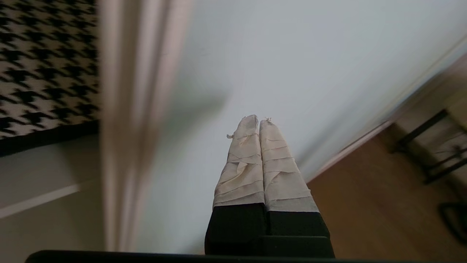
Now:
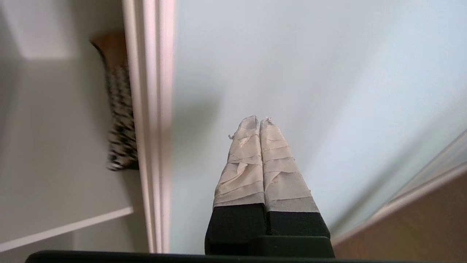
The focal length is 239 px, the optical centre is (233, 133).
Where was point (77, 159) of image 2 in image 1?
out of view
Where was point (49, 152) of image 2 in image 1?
out of view
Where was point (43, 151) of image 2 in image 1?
out of view
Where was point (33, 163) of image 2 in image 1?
out of view
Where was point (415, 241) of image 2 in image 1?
[322, 206]
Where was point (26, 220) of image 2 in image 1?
out of view
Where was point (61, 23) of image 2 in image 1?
out of view
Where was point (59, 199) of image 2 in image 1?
out of view
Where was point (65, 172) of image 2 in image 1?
out of view
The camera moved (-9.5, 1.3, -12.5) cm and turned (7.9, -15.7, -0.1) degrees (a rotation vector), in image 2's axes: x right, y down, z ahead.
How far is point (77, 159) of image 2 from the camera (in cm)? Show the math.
Same point in image 1: out of view, so can't triangulate
Depth by eye: about 42.5 cm
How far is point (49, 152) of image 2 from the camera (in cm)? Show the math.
Same point in image 1: out of view, so can't triangulate
Depth by eye: about 41.5 cm
